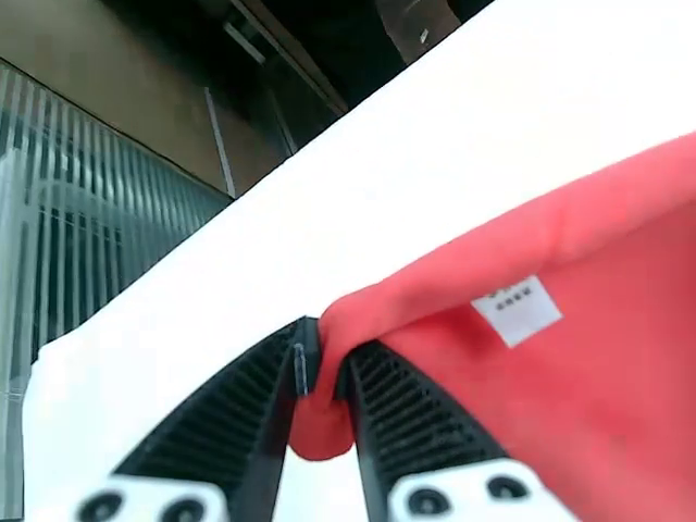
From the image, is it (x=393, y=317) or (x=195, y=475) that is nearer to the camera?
(x=195, y=475)

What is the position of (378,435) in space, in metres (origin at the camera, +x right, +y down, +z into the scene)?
(0.006, 0.033, 0.092)

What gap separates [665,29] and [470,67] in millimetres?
132

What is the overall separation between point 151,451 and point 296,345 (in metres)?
0.043

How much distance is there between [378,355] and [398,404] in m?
0.020

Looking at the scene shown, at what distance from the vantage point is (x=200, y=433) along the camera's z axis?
89mm

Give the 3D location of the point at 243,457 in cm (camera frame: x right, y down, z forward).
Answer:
(-1.8, 3.4, 8.5)

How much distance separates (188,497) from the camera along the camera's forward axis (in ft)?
0.236

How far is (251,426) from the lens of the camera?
0.301 feet

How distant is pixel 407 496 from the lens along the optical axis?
74 mm

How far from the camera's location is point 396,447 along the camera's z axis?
8.9 cm

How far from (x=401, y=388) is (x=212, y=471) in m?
0.041

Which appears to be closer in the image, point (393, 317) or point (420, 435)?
point (420, 435)

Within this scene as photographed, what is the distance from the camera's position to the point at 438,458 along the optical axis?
85mm

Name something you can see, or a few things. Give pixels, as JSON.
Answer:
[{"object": "small white label", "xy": [517, 307]}, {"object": "red shirt", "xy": [566, 325]}]

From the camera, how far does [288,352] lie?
0.378 feet

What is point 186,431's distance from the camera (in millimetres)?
89
